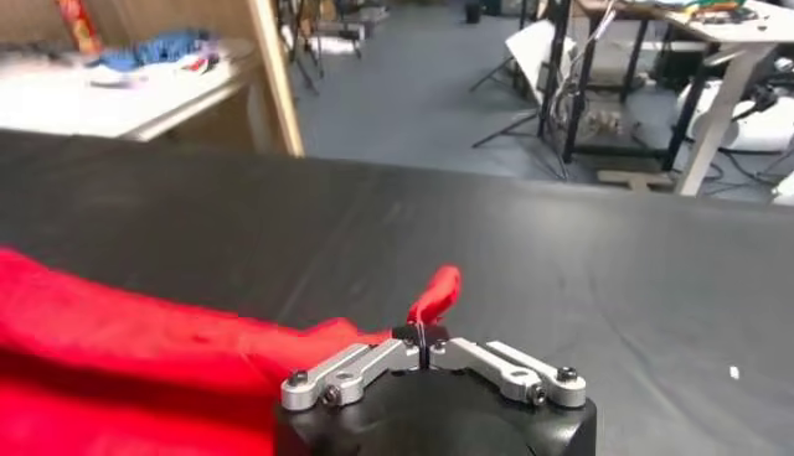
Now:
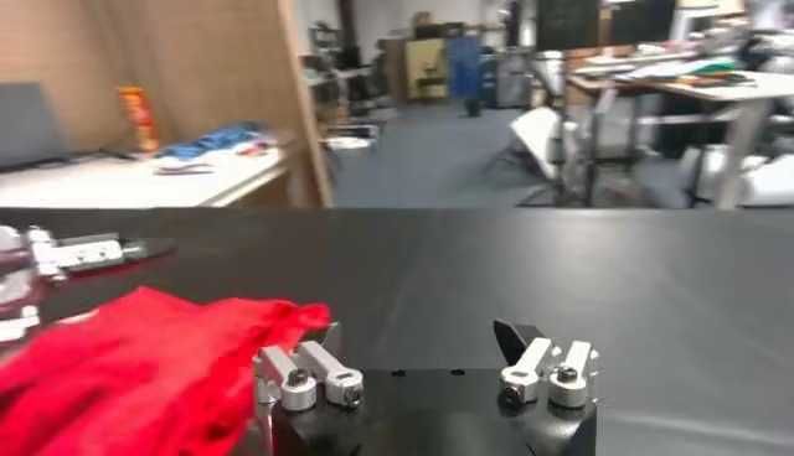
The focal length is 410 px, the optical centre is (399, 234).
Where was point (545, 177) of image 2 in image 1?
[535, 102]
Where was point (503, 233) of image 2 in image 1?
[431, 204]
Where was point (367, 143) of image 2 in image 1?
[354, 46]
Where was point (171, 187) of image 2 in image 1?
[101, 106]
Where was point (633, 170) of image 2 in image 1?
[627, 100]
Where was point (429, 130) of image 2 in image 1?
[422, 37]
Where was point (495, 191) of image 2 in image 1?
[481, 114]
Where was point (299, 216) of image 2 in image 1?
[226, 160]
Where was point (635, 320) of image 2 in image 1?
[530, 329]
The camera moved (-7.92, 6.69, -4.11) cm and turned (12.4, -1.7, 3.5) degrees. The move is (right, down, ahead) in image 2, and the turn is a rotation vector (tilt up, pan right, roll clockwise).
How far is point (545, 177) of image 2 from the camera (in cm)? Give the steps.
In image 1: (535, 102)
Lens distortion: small
Corrected for the turn = (535, 102) rotated by (-12.4, 1.7, -3.5) degrees = (537, 186)
Parallax in y = 186 − 177 = 9 px, too small to triangulate
Depth by eye ≈ 305.9 cm
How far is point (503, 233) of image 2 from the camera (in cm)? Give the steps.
In image 1: (431, 204)
Lens distortion: small
Corrected for the turn = (431, 204) rotated by (-12.4, 1.7, -3.5) degrees = (444, 291)
Parallax in x = 444 − 503 = -59 px
Pixels from centre = 444 − 399 = 45 px
Depth = (focal length × move right − pixels from centre × move ahead) ÷ parallax = (410 × (-7.92) − 45 × (-4.11)) ÷ (-59) = (-3247.2 − (-184.95)) ÷ (-59) = -3062.25 ÷ (-59) = 51.9 cm
